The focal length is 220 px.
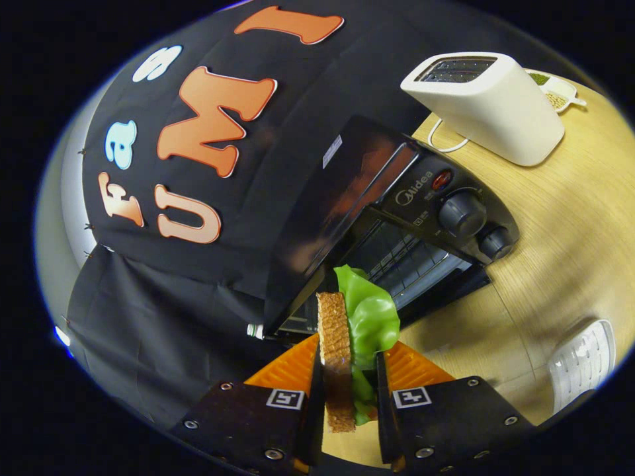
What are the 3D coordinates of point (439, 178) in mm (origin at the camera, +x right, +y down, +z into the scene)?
(69, -40, 107)

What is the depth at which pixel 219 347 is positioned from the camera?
78.8cm

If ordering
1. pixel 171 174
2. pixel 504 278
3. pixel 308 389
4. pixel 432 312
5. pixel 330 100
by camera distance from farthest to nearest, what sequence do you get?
1. pixel 171 174
2. pixel 330 100
3. pixel 432 312
4. pixel 504 278
5. pixel 308 389

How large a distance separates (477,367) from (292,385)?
22.7 centimetres

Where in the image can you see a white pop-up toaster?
(485, 105)

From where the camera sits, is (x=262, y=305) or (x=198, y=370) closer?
(x=198, y=370)

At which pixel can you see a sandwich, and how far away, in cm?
(346, 343), 10.3 cm

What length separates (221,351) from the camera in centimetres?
78.0

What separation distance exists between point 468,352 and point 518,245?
15.7cm

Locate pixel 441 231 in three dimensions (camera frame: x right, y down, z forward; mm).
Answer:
(87, -6, 135)

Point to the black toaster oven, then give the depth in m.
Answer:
(393, 217), 0.126 m

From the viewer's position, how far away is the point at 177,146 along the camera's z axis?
0.484 m

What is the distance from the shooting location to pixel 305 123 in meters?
0.475

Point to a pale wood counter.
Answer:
(551, 217)

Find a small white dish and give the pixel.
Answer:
(555,92)

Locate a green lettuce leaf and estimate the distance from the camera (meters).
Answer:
(370,317), 0.107 meters

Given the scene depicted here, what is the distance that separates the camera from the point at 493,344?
151mm

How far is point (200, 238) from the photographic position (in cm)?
78.8

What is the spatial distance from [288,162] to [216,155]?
8.35 inches

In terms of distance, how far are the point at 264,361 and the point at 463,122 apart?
1.131 metres

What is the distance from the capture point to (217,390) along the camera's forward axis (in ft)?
0.193

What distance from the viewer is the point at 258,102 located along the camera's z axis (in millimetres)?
422

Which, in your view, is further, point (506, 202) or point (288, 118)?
point (288, 118)
